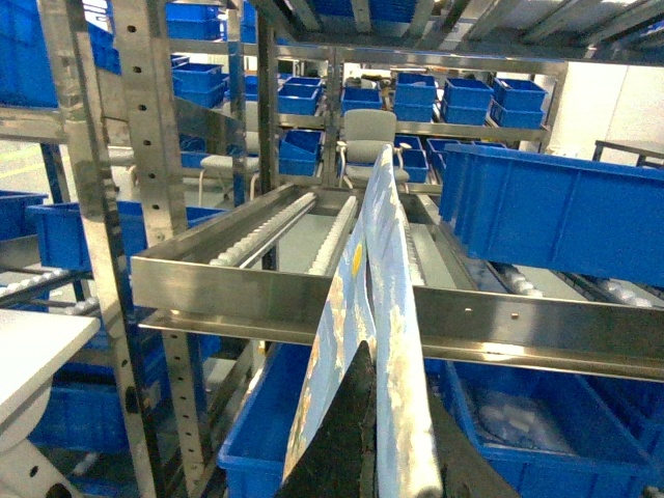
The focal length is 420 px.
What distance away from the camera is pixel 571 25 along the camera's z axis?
3.441 ft

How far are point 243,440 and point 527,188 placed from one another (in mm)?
709

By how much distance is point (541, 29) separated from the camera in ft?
3.391

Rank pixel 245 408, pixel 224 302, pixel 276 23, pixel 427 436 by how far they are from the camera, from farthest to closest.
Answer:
pixel 276 23
pixel 245 408
pixel 224 302
pixel 427 436

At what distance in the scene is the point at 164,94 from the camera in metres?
0.593

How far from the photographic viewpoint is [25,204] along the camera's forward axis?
139.1cm

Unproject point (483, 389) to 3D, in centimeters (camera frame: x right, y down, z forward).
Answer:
(41.5, 39.0, 123.4)

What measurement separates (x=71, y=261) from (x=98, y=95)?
786mm

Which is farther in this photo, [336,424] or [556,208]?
[556,208]

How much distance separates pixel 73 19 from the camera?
1.730ft

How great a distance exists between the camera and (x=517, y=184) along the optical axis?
621 millimetres

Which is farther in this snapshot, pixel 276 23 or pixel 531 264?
pixel 276 23

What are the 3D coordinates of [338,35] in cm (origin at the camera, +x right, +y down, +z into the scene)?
(-1.6, -63.9, 118.6)

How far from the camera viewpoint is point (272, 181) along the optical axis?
1242mm

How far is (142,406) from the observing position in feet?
2.670

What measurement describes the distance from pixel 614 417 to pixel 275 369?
79.3cm

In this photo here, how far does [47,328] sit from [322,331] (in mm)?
717
